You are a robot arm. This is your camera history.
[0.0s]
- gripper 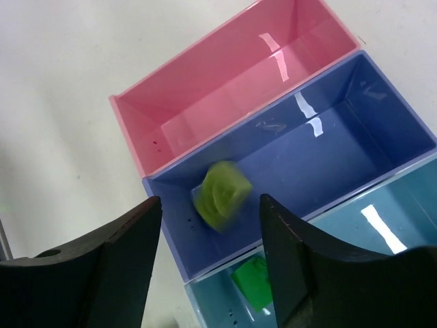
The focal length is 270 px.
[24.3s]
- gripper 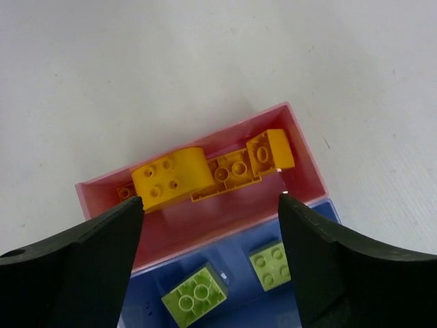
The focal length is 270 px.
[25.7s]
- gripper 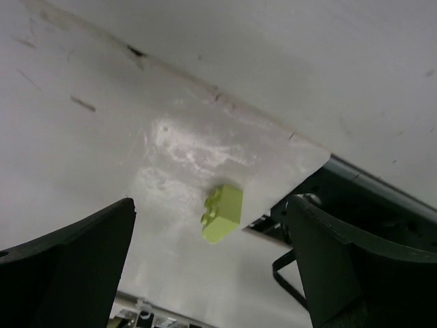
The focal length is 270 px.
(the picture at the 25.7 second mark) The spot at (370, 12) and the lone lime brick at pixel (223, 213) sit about 16 centimetres from each other.
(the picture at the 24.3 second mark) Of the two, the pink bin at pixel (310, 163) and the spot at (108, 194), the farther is the spot at (108, 194).
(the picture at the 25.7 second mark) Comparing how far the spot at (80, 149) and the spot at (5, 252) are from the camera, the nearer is the spot at (5, 252).
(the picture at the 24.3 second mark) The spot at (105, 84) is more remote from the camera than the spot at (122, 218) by 16 centimetres.
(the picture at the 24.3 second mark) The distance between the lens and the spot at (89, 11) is 29 centimetres.
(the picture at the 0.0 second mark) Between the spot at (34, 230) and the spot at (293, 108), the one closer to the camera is the spot at (293, 108).
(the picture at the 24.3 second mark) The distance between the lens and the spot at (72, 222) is 27 centimetres.
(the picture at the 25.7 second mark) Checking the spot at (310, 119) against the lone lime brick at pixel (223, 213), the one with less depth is the spot at (310, 119).
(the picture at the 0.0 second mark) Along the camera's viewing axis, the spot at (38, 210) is 30 centimetres out.
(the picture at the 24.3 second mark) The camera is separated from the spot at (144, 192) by 21 centimetres.
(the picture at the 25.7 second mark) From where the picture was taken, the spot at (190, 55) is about 16 centimetres away.
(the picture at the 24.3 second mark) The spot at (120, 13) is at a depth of 29 centimetres.
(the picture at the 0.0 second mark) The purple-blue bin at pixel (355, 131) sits 22 centimetres from the camera.
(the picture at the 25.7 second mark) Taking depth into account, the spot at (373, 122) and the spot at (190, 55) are 13 centimetres apart.
